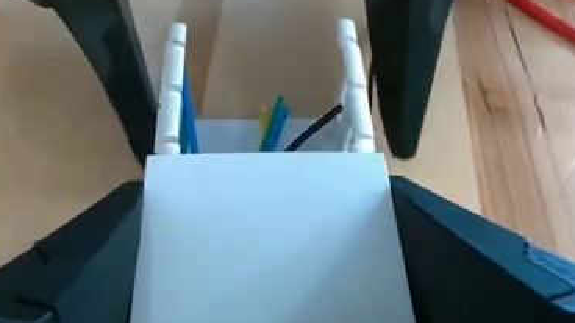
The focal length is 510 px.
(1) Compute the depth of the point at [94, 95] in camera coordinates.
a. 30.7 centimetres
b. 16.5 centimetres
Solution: b
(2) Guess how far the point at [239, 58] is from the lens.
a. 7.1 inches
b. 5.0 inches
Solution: a
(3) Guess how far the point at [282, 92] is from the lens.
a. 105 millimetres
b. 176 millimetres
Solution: b
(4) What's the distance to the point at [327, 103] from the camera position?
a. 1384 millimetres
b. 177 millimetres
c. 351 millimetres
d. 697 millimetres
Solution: b
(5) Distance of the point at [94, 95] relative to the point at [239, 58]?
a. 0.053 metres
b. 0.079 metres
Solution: a
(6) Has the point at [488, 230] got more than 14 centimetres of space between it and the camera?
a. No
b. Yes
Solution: a
